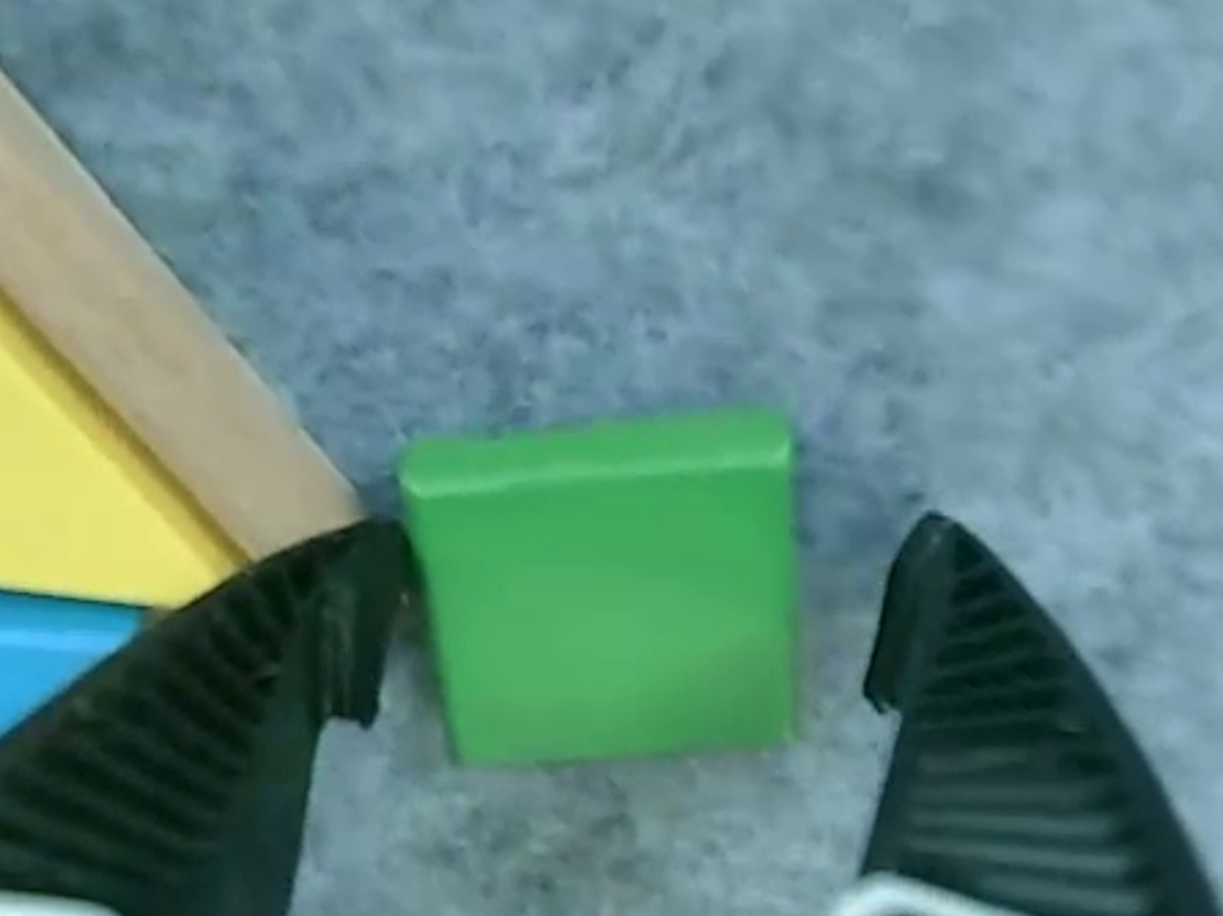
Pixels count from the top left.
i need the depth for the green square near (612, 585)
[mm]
116
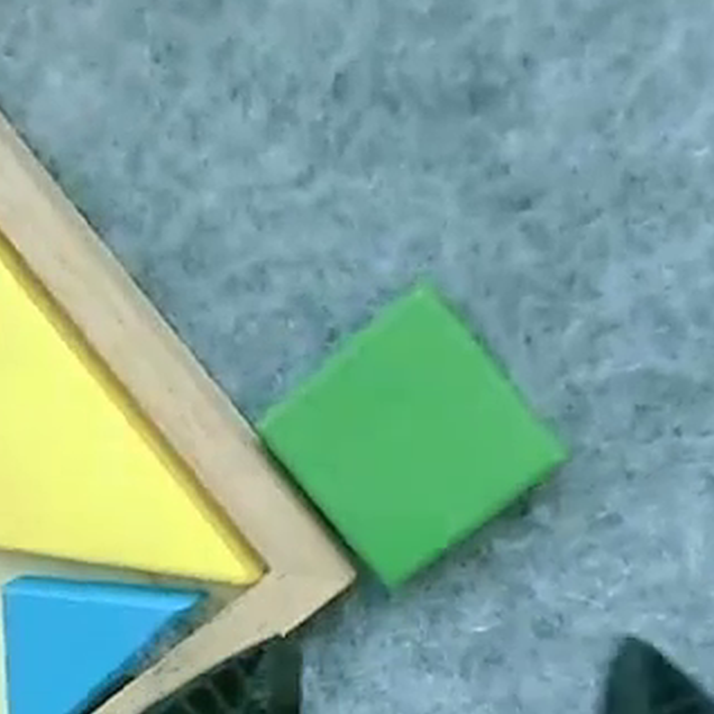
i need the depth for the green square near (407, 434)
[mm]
158
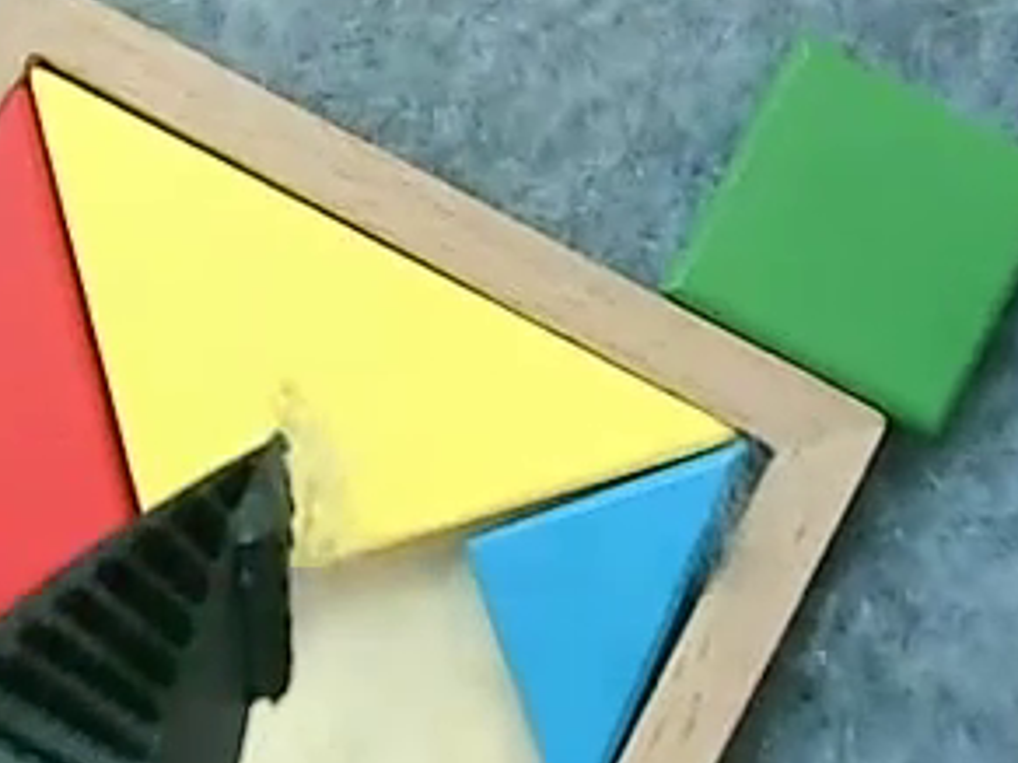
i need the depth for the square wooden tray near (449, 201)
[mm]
192
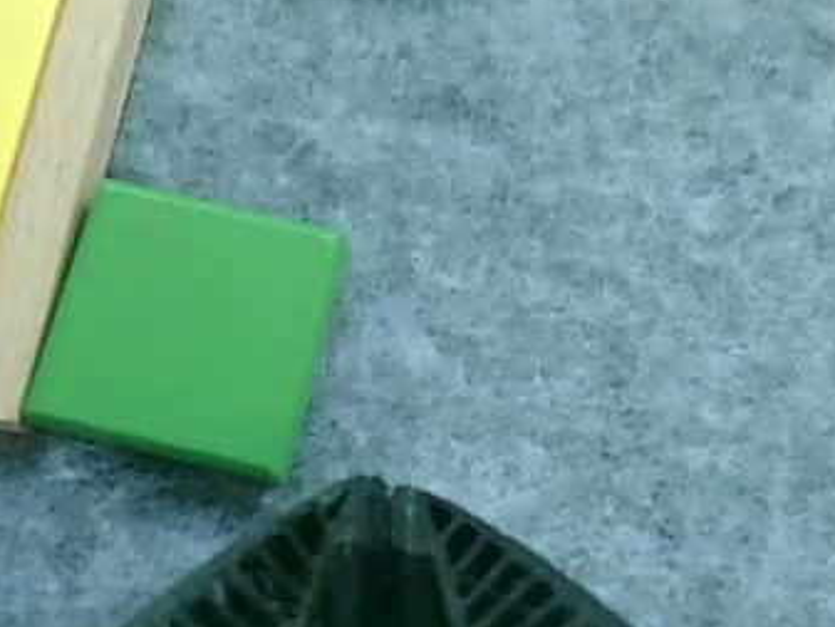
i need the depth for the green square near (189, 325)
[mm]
151
